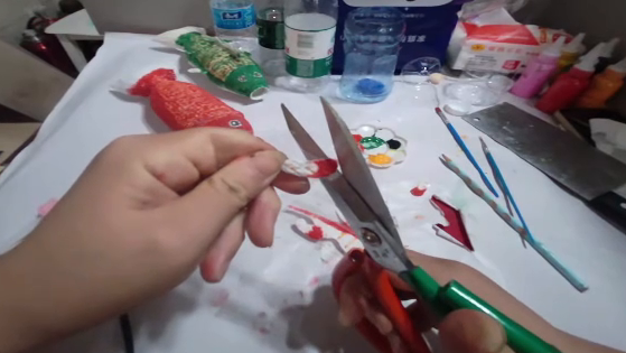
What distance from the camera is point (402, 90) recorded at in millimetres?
468

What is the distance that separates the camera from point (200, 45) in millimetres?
450

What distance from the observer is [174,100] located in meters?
0.362

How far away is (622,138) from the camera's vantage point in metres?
0.379

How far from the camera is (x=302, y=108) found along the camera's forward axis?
0.451m

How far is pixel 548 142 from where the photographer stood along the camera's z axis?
1.380 ft

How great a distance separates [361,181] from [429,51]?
1.359 ft

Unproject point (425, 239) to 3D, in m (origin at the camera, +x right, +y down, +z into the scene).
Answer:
(0.095, 0.067, 0.333)

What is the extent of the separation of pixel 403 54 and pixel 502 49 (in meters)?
0.140

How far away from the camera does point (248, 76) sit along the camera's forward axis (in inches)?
16.47

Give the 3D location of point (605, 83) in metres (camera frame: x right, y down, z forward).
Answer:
(0.364, -0.150, 0.416)

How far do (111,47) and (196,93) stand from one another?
0.326 metres

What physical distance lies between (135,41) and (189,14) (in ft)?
0.363

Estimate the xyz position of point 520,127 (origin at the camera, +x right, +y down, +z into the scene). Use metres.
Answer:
(0.259, -0.080, 0.437)

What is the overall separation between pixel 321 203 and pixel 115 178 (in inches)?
9.64

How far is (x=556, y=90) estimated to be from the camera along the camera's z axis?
43.1 cm

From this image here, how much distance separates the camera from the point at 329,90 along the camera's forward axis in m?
0.472
